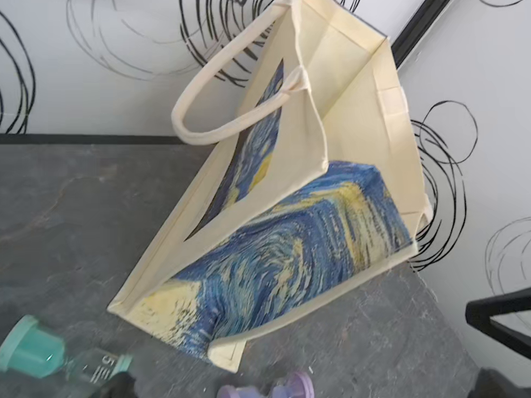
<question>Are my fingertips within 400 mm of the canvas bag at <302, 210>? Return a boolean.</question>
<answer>true</answer>
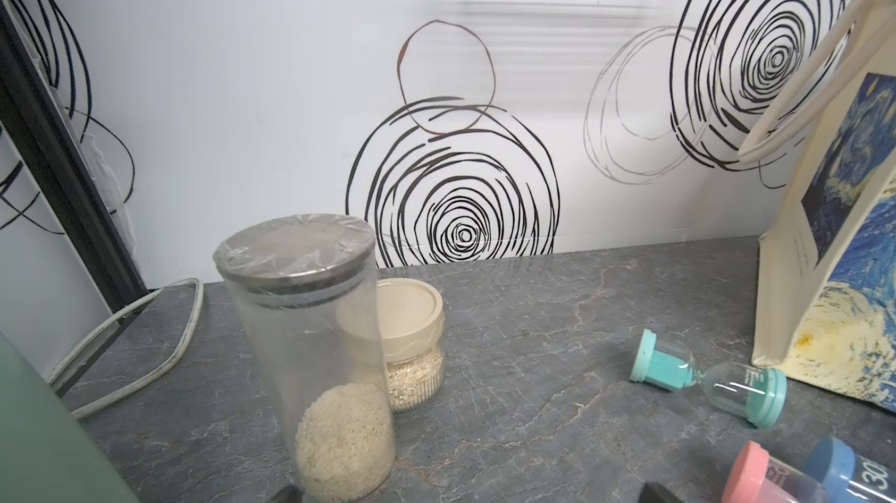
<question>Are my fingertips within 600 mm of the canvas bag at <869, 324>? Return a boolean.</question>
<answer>true</answer>
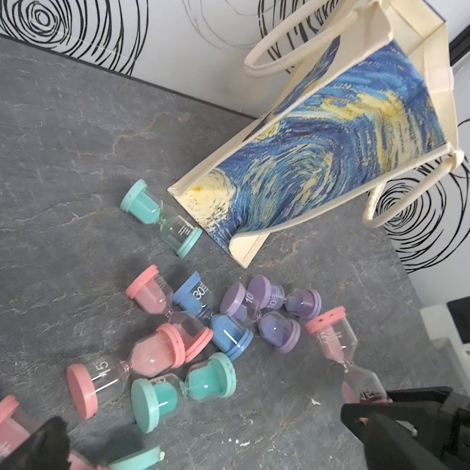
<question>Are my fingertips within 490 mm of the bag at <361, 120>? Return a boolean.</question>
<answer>true</answer>
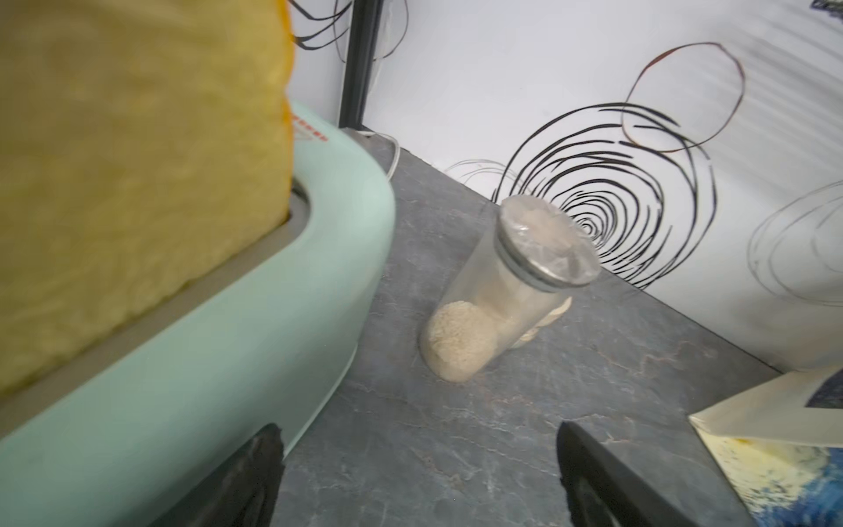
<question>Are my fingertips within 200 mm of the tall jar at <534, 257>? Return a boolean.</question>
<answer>true</answer>
